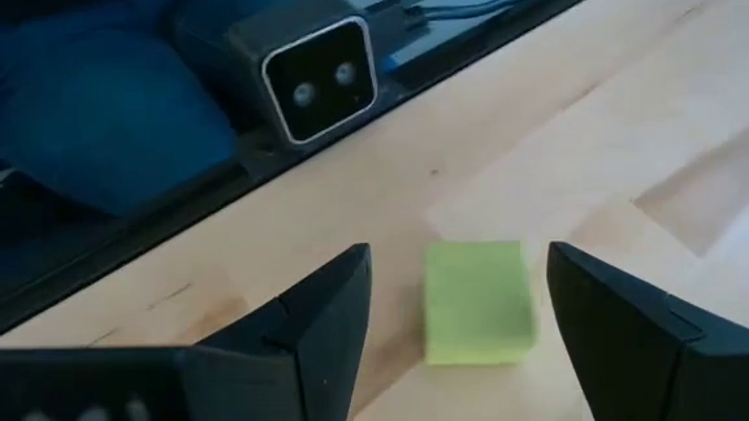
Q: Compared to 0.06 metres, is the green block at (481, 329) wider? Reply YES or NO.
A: NO
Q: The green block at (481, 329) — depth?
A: 11.7 centimetres
